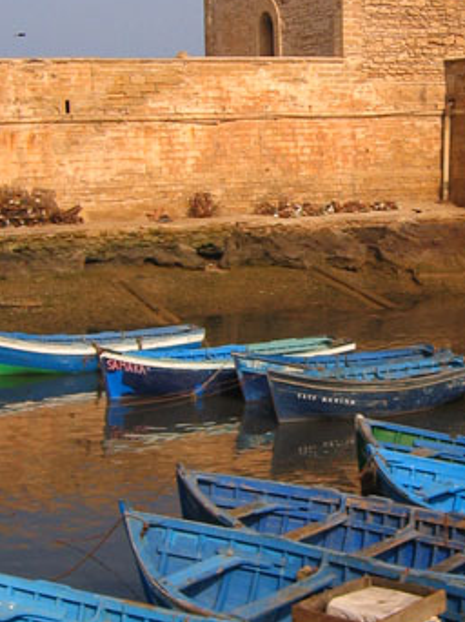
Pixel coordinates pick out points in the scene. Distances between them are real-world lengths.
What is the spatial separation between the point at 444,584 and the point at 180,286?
50.2 feet

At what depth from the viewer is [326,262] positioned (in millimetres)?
25010

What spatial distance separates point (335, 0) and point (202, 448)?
15.1 metres

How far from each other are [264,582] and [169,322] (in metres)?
12.9

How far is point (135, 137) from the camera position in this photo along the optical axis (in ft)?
86.5

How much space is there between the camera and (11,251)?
77.6ft

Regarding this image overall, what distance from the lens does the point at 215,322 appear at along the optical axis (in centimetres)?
2289

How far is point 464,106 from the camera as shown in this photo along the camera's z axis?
1101 inches

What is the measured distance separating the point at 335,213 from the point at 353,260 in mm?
2011

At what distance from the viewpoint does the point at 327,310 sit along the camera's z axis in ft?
77.5

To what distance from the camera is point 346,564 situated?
9.49m

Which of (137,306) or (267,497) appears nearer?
(267,497)

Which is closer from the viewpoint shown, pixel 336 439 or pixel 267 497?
pixel 267 497

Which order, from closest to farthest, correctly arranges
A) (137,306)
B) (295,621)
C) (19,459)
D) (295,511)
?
1. (295,621)
2. (295,511)
3. (19,459)
4. (137,306)

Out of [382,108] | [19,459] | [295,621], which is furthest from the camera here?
[382,108]

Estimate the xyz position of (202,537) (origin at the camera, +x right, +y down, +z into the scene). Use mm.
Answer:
(-239, 1849, 10294)

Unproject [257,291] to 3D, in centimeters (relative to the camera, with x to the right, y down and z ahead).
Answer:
(48, -37, 2413)

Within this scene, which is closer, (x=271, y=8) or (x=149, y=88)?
(x=149, y=88)

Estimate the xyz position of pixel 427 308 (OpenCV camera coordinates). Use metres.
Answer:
(3.76, -0.05, 23.75)

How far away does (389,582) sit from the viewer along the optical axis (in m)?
9.13

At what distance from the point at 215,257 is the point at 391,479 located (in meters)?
13.6

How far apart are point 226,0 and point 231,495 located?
2486 centimetres

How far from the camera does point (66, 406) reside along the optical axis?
18082 mm
